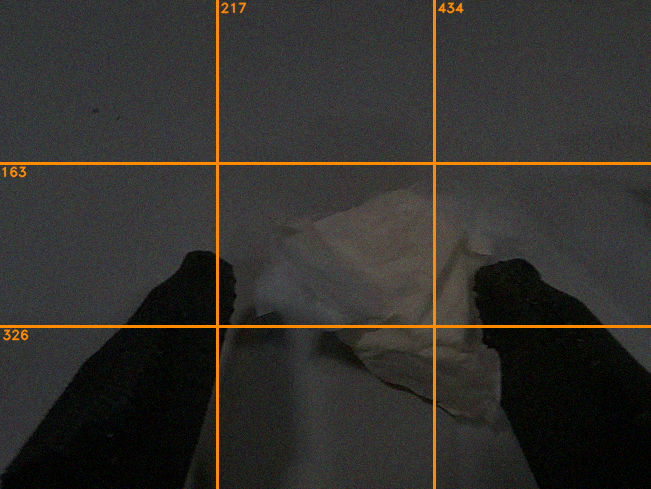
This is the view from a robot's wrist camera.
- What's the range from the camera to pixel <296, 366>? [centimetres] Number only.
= 10.5
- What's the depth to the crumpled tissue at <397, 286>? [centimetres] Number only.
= 9.1
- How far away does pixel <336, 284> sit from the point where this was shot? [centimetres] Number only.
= 8.9
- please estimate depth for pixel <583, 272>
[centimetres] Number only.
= 11.6
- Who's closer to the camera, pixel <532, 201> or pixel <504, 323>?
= pixel <504, 323>
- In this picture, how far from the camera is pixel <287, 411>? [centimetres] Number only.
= 9.7
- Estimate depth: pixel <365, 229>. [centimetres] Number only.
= 9.7
